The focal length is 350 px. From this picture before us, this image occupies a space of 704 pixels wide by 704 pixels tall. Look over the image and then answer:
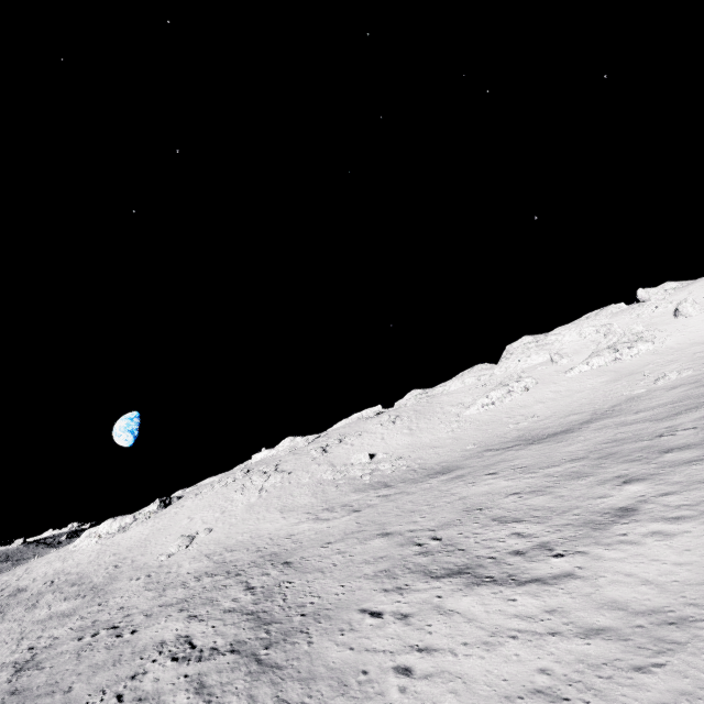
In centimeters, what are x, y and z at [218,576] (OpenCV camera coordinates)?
(-934, 1573, 2461)

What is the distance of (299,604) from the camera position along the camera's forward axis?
1670 cm

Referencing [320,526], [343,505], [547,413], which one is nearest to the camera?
[320,526]

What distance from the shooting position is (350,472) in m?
42.3

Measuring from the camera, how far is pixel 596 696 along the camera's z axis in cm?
832

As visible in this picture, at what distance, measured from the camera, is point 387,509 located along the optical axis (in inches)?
1065

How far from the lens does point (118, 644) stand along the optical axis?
18406mm

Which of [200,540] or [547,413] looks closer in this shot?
[200,540]

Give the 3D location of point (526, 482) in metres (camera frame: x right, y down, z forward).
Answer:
(11.25, 8.41, 22.72)

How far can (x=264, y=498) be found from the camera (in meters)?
41.9

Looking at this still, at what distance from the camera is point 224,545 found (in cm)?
3328

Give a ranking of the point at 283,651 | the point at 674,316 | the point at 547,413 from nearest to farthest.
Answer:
the point at 283,651, the point at 547,413, the point at 674,316

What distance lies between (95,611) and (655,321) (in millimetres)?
76281

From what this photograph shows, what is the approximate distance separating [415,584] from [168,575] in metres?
24.7

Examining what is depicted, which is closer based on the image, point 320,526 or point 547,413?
point 320,526

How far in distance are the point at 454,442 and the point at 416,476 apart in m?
10.7

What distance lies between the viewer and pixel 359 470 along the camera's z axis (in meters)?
42.0

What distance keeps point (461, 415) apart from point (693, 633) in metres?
44.2

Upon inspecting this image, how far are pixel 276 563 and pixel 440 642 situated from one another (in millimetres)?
14450

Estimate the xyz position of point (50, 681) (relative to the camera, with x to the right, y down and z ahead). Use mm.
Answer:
(-14114, 15399, 16453)

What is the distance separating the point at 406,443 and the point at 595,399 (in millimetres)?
23226

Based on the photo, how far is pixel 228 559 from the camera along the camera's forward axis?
28516mm

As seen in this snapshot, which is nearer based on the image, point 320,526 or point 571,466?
point 571,466
